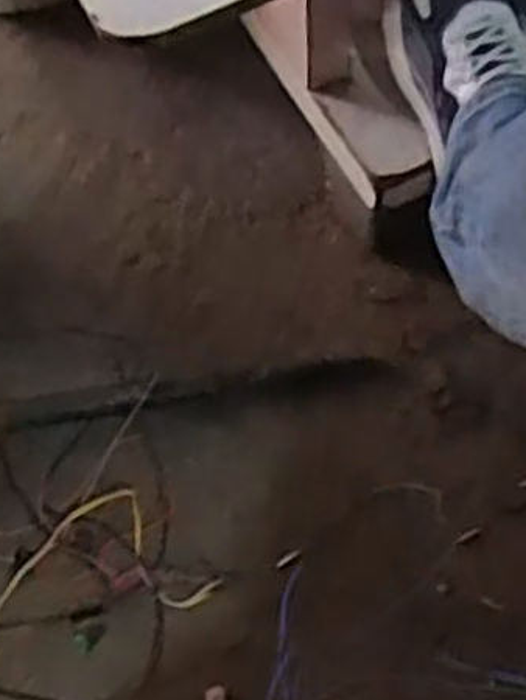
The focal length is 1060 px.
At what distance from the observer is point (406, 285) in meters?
0.927

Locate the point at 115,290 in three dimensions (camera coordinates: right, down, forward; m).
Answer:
(-0.127, -0.052, 0.924)

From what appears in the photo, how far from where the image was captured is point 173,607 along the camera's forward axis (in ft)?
2.616

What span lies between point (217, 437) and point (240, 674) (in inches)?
7.20

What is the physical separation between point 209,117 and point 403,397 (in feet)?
1.044

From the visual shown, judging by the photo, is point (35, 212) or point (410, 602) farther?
point (35, 212)

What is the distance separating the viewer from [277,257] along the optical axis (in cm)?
93.3

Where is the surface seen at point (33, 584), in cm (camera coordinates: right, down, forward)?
(-17.4, 17.7, 80.8)

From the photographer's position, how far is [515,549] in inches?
31.69

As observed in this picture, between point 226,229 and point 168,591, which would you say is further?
point 226,229

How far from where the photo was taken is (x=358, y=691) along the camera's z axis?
30.45 inches

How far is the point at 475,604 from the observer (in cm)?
79.1

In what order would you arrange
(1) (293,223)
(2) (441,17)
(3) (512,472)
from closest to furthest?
1. (2) (441,17)
2. (3) (512,472)
3. (1) (293,223)

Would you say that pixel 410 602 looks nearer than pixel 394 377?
Yes

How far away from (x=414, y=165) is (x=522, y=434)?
0.766 feet

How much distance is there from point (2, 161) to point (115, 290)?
0.161 metres

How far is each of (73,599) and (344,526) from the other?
0.213m

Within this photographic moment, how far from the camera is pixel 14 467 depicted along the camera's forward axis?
84.7 centimetres

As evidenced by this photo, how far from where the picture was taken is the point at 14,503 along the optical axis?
83.3 cm

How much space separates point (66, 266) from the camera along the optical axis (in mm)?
938

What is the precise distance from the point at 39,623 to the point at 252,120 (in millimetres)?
475

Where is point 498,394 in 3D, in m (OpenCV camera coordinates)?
(0.194, 0.037, 0.871)

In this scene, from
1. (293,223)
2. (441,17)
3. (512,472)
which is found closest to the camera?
(441,17)
